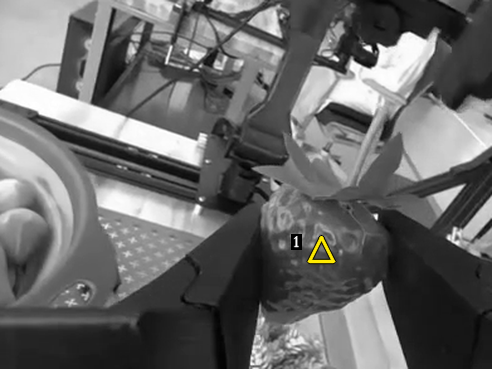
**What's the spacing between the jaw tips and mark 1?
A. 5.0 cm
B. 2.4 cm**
B

